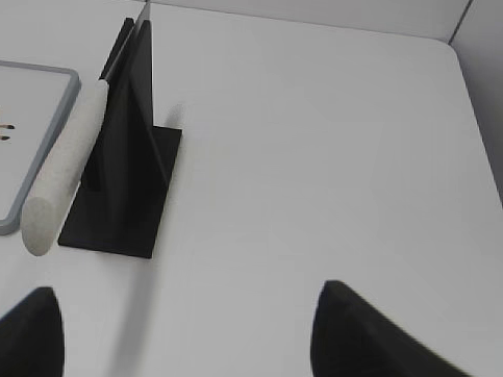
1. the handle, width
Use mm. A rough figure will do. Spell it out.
twenty millimetres
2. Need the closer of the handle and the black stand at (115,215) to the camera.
the handle
